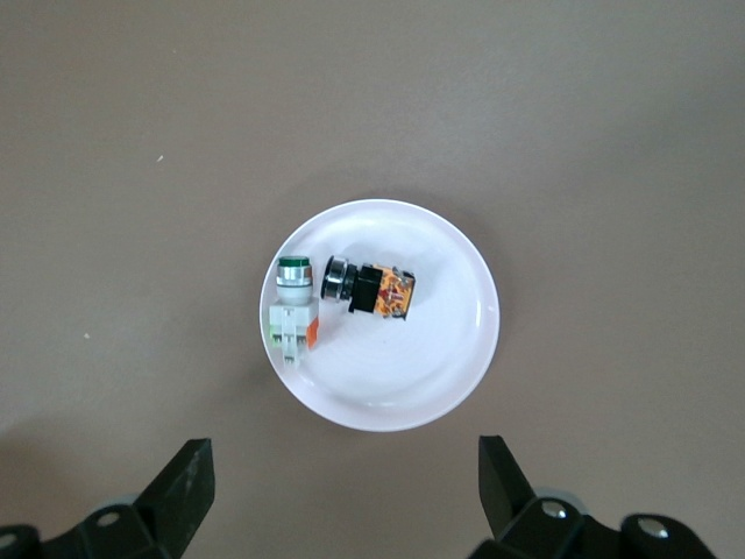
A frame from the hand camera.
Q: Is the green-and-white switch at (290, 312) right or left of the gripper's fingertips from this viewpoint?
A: left
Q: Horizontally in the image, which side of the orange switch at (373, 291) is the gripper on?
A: left
